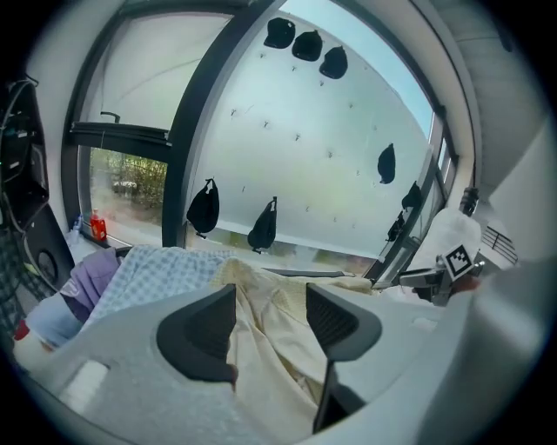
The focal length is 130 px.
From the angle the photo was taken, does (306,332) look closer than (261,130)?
Yes

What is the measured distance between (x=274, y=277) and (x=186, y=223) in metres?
0.567

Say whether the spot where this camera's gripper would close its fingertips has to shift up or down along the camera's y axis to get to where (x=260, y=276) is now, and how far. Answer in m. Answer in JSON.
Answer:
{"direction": "down", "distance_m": 0.057}

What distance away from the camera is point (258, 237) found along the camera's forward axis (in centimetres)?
65.0

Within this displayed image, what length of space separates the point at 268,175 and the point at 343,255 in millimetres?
855

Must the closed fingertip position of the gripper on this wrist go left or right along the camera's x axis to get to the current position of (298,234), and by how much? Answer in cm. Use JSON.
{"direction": "right", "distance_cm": 13.3}

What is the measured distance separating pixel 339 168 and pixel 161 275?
82.1cm

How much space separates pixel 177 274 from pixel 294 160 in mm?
606

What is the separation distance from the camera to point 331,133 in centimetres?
54.6

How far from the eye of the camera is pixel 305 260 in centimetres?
89.9

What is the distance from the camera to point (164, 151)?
380 millimetres

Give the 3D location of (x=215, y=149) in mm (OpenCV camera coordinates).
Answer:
(-254, -307, 495)

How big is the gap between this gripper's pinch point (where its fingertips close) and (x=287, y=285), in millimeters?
178

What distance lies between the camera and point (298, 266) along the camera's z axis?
91.6 cm

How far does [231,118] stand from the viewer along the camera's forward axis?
1.486 feet

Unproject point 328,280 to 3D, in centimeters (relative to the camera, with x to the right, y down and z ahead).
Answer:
(13.9, 15.2, 30.8)

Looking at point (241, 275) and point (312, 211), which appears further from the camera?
point (312, 211)

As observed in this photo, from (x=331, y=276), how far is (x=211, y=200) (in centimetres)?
55.7

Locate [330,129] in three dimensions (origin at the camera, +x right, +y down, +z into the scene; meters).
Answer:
(0.272, -0.449, 0.538)

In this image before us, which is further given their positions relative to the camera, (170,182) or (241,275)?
(170,182)

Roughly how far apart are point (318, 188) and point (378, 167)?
1.448 feet

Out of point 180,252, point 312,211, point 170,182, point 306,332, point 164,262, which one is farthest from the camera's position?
point 312,211

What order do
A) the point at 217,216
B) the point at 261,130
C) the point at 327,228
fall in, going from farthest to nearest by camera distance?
the point at 327,228 > the point at 217,216 > the point at 261,130

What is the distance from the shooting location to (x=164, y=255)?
0.835 ft

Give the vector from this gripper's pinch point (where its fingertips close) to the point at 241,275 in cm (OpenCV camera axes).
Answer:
(-7.1, 4.9, 12.6)

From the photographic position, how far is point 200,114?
347mm

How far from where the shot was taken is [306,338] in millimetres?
181
